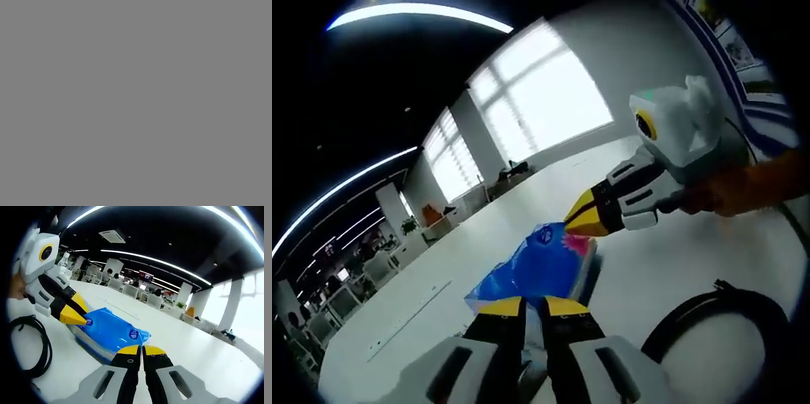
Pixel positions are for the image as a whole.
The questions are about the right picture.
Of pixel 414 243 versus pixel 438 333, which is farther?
pixel 414 243

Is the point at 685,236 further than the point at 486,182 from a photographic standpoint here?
No

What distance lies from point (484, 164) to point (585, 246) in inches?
124.18

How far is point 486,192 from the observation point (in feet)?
8.887

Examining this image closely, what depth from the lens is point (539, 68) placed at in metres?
1.777

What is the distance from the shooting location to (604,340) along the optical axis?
5.5cm

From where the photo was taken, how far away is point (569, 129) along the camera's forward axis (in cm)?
205.8

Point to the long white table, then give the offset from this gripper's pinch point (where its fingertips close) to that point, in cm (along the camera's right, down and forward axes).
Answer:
(482,253), offset (-13.0, 4.6, 28.6)

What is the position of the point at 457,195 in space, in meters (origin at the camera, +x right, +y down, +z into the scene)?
(-1.889, -0.411, 3.893)

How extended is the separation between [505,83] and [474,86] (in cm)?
72.3

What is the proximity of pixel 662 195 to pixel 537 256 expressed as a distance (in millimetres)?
127

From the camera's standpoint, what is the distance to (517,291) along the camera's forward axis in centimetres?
13.6

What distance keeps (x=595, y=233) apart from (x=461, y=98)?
3.506 meters

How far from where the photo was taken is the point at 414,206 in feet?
15.562

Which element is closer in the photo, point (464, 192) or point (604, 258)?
point (604, 258)

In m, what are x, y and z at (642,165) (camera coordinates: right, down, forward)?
(0.104, -0.047, 0.149)

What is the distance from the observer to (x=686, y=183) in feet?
0.332

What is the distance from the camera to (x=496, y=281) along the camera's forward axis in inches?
5.48
